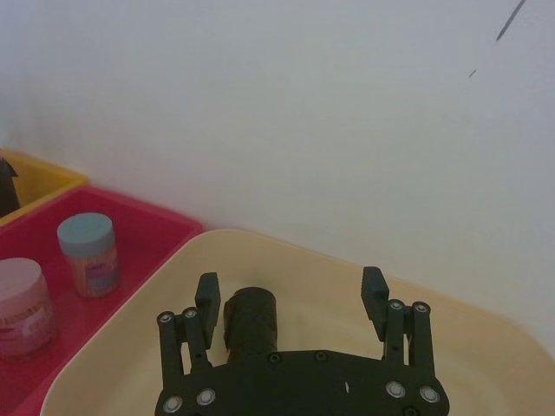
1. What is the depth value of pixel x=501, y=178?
Its depth is about 0.266 m.
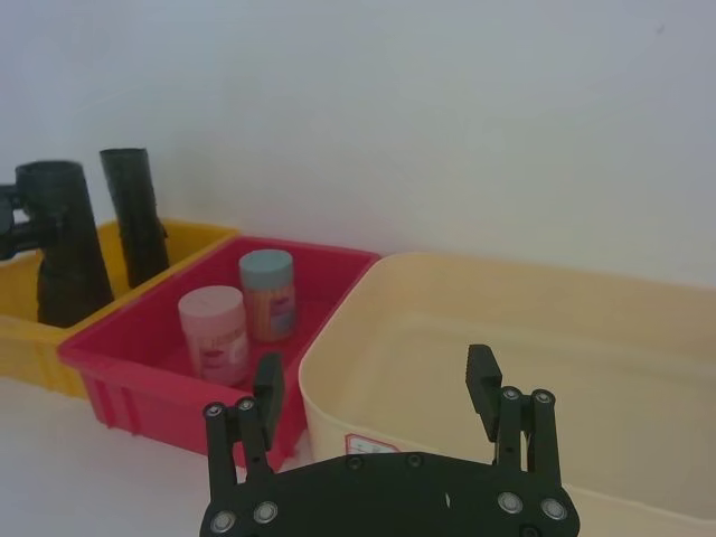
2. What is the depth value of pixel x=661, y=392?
Its depth is about 0.361 m.
